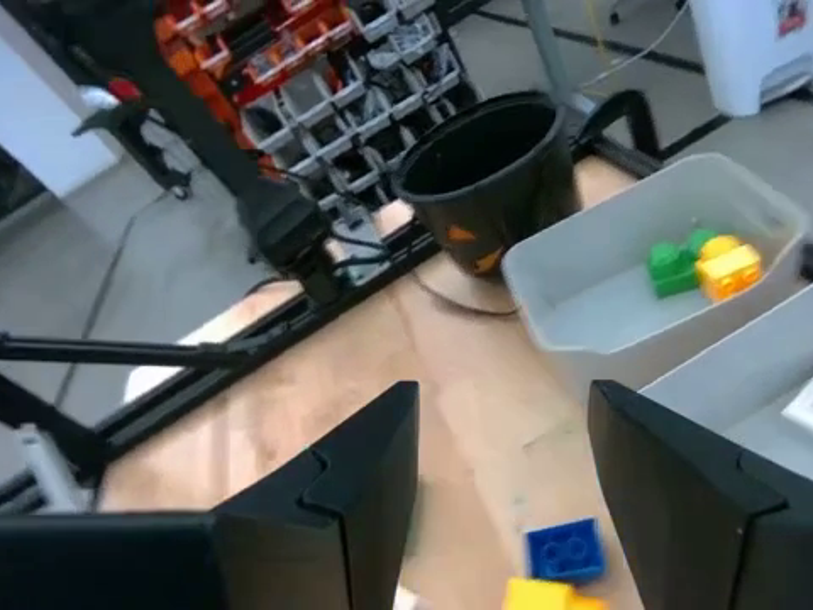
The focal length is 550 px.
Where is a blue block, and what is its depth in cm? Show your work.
Location: (566, 558)
Endpoints: (528, 563), (599, 548)
Span in the image = √((599 − 528)² + (563 − 548)²) = 73 px
Actual span ≈ 4.6 cm
Distance = focal length × actual span ÷ span in the image = 550 × 4.6 ÷ 73 = 34.7 cm
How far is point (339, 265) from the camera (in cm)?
69.8
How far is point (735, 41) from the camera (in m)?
1.76
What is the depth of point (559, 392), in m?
0.45
